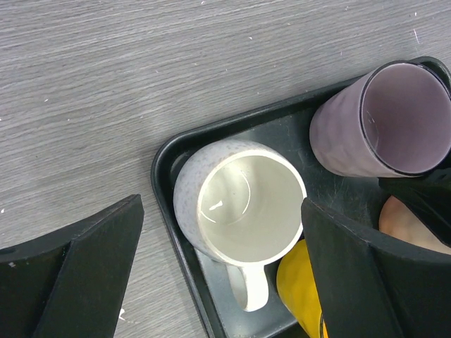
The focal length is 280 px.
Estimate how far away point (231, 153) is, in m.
0.178
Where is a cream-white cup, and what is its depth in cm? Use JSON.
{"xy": [240, 193], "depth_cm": 25.9}
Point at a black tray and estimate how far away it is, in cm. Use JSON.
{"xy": [279, 124], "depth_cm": 27.6}
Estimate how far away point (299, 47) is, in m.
0.278
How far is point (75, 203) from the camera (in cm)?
23.0
